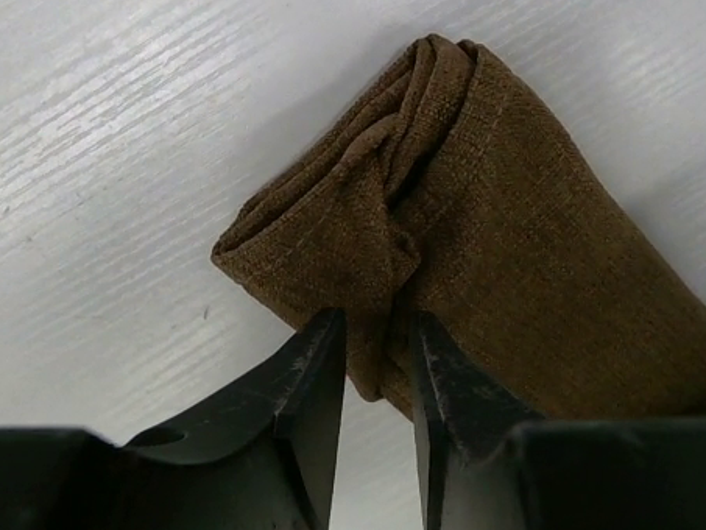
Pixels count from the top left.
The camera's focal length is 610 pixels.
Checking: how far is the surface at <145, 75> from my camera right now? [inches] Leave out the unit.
6.0
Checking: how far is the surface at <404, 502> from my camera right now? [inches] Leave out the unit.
8.3
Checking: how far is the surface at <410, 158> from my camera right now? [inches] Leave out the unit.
5.9
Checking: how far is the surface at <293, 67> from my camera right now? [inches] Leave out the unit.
6.0
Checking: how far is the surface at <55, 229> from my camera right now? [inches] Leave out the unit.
6.5
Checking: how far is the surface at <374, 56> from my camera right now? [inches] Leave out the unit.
6.1
